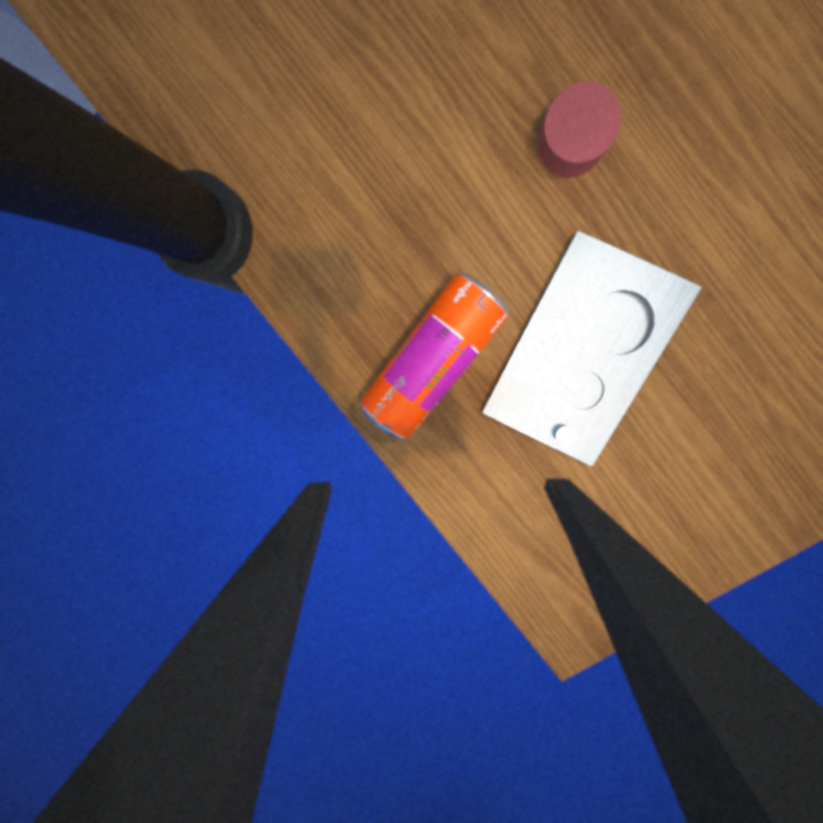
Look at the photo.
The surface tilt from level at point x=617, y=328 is 0°.
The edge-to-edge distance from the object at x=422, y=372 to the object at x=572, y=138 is 0.107 meters.
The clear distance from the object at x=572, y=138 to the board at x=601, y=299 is 0.043 meters.
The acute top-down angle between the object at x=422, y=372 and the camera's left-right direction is 52°.
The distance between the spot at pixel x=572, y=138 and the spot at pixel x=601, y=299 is 0.118 meters.
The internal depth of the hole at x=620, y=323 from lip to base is 0.008 meters.
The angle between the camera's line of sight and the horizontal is 79°.
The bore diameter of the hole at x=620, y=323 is 0.052 meters.
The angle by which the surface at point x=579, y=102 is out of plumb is 90°.
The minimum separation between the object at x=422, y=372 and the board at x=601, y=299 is 0.022 meters.
